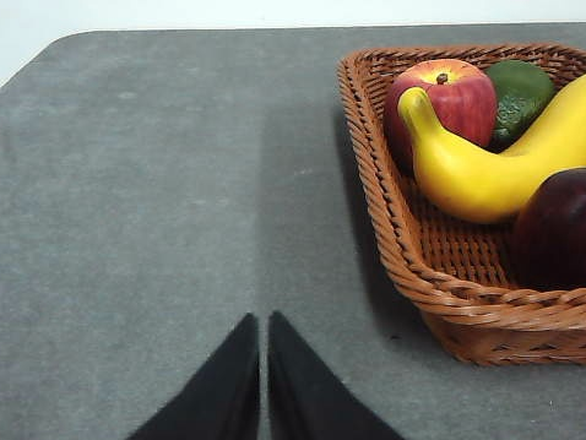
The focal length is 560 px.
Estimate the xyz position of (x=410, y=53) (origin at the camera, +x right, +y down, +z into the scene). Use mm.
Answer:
(91, -130, 434)

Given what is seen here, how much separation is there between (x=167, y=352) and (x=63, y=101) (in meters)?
0.335

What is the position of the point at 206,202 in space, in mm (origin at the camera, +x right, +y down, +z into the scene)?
(-58, -11, 368)

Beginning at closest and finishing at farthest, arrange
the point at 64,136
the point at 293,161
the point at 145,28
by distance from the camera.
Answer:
the point at 293,161
the point at 64,136
the point at 145,28

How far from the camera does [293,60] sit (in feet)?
1.963

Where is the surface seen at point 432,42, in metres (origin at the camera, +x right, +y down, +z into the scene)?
(0.160, -0.206, 0.645)

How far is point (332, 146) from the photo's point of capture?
1.423 ft

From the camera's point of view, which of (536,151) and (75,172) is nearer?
(536,151)

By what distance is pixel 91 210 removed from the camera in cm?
35.9

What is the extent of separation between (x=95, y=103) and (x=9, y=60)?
10.81 inches

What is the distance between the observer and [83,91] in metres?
0.529

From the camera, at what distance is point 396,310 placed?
11.44 inches

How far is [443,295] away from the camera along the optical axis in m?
0.215

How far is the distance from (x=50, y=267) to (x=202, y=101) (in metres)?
0.243

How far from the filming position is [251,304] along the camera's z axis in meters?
0.293

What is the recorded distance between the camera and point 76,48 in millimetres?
643

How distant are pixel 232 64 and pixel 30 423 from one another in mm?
442

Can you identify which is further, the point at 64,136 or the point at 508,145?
the point at 64,136

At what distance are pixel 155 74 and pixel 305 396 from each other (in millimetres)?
534

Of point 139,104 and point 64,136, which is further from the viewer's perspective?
point 139,104

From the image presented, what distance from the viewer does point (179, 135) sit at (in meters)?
0.448

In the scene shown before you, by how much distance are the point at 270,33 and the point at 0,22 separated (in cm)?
33.1

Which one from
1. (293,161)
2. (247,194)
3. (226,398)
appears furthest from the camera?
(293,161)
